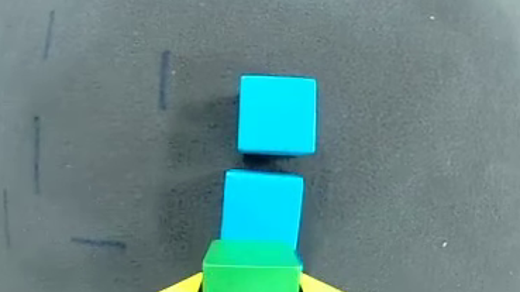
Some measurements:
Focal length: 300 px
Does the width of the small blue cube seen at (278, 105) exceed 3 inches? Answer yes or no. no
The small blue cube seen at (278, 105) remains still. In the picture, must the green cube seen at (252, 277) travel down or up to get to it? up
